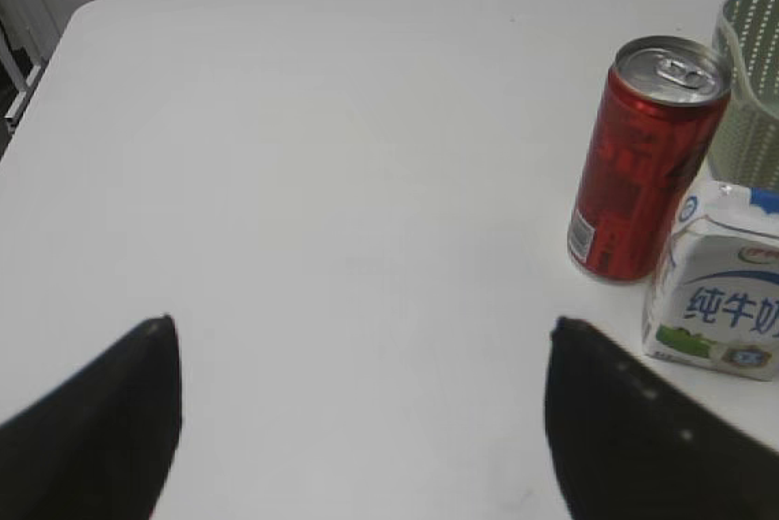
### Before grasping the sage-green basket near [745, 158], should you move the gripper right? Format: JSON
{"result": true}

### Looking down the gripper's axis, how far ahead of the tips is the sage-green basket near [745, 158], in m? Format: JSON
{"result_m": 0.290}

